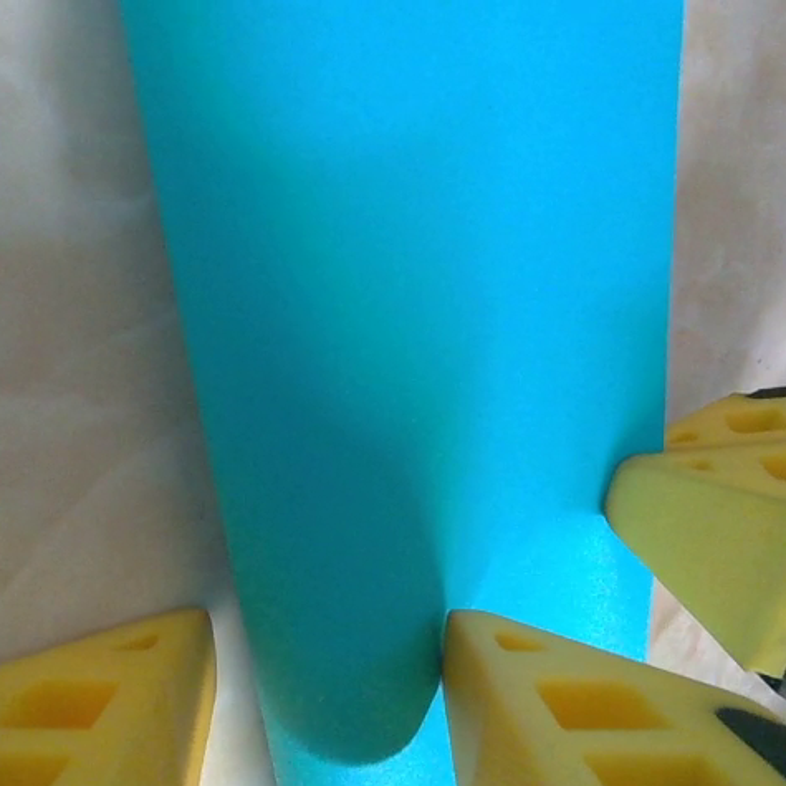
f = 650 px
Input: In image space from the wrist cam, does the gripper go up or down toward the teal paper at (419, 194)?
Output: Looks like up.
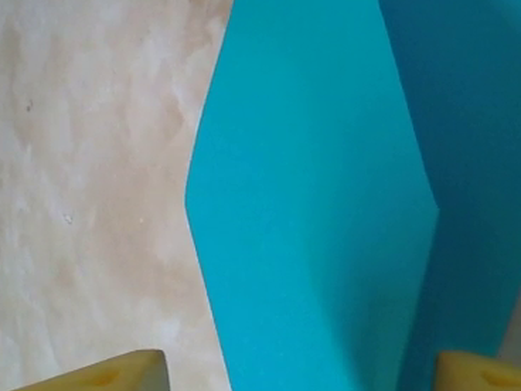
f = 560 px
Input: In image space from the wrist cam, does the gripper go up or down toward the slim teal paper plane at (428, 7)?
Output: Looks like up.
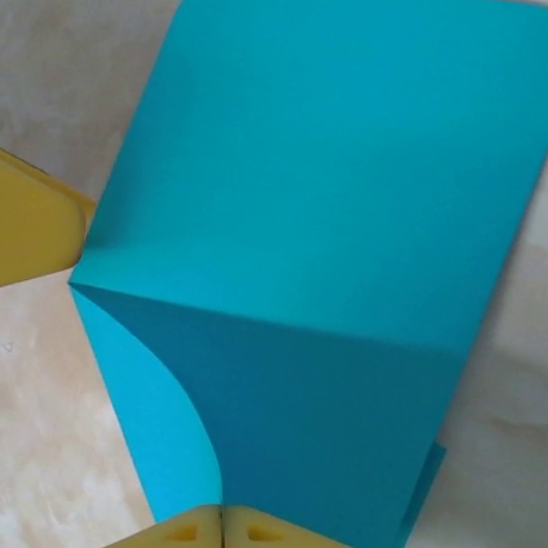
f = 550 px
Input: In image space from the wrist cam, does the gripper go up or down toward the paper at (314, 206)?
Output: Looks like up.
